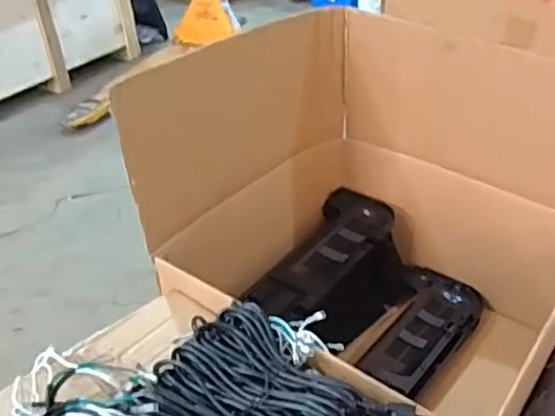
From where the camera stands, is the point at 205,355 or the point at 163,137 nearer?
the point at 205,355

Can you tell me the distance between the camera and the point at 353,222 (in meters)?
1.241

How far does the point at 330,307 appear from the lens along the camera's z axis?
104.4 cm

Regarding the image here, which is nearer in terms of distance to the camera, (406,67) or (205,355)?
(205,355)

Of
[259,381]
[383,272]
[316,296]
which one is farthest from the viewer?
[383,272]

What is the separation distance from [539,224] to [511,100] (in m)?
0.234

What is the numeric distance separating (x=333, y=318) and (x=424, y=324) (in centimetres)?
21.1

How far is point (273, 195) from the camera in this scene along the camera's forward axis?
119.6 cm

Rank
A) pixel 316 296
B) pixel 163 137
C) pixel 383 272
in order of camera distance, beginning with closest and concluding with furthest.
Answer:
pixel 163 137 → pixel 316 296 → pixel 383 272

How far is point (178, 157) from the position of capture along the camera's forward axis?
97.0 centimetres

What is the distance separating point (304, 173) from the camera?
1.239 m

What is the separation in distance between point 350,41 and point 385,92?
11.3 centimetres

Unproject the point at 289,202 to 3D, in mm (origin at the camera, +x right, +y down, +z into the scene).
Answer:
(31, -6, 1230)

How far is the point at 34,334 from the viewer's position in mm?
2083

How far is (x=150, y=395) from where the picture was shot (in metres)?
0.703

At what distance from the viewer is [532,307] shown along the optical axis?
112.1 centimetres

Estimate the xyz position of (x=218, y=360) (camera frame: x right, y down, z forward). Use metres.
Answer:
(-0.070, 0.192, 0.743)

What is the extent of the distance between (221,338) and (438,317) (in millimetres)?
542

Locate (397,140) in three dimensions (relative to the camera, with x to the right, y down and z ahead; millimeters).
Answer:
(248, -132, 1211)

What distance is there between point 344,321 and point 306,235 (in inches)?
10.20

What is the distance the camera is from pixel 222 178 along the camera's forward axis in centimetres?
107.4

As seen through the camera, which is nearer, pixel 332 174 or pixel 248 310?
pixel 248 310

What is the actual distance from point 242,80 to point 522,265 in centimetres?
62.3
